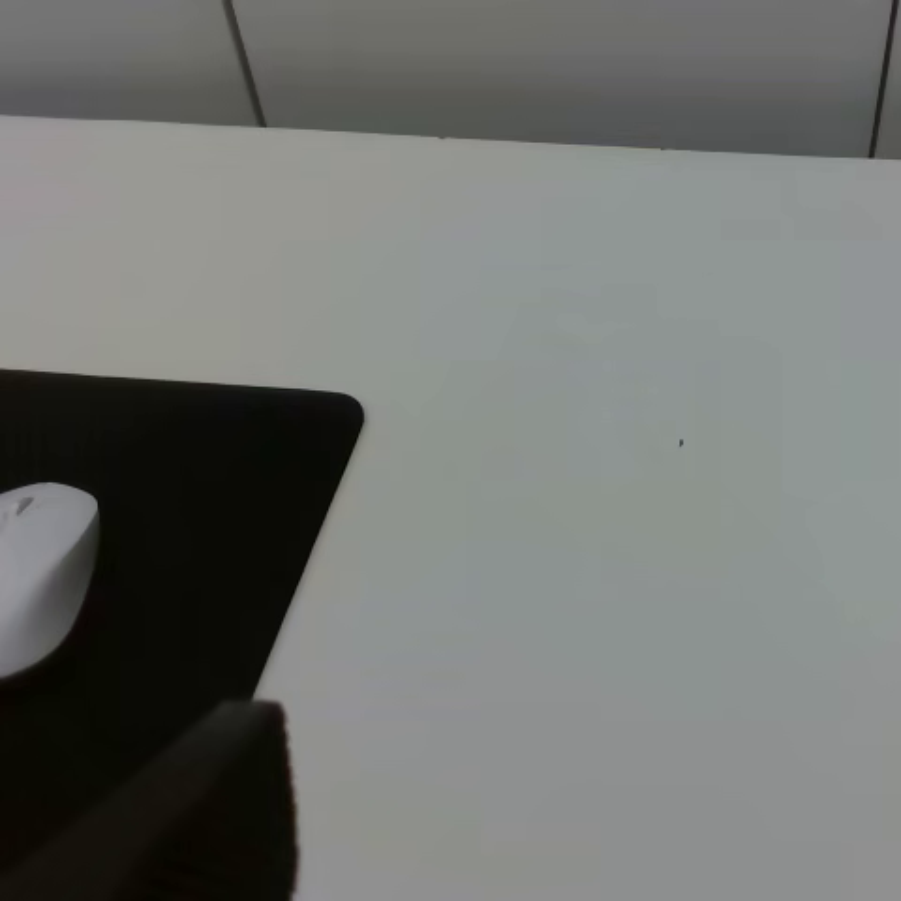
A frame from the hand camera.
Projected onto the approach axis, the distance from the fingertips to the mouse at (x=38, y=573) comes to 28.9 centimetres.
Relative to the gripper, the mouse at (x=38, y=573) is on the left.
